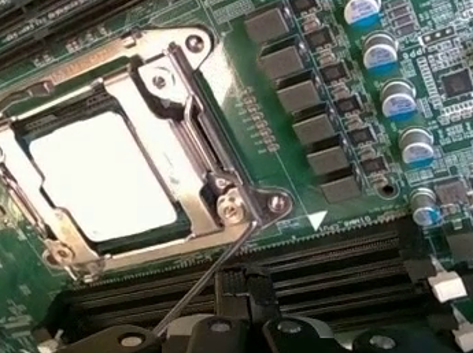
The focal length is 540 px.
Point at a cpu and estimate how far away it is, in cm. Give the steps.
Position in the image: (106, 179)
Opposite edges: (67, 124), (129, 234)
Size in pixels = √((129 − 67)² + (234 − 124)²) = 126 px
Physical size ≈ 4.2 cm
Distance = focal length × physical size ÷ size in pixels = 540 × 4.2 ÷ 126 = 18.0 cm
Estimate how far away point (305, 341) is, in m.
0.102
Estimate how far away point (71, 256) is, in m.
0.193
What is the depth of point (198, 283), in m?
0.185
